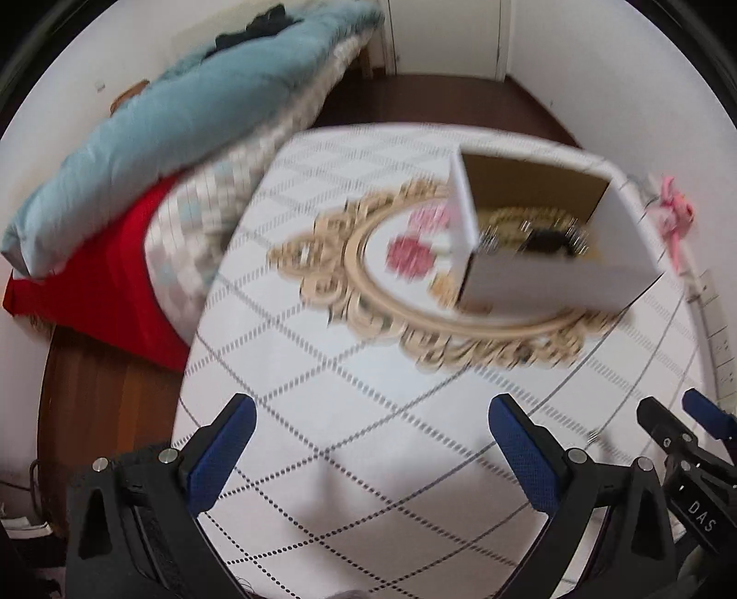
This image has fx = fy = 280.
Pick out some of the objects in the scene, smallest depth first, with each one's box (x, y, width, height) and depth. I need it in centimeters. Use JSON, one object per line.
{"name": "white cardboard box", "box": [448, 150, 214, 163], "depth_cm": 19.7}
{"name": "beaded bracelet", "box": [478, 207, 111, 51], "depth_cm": 19.8}

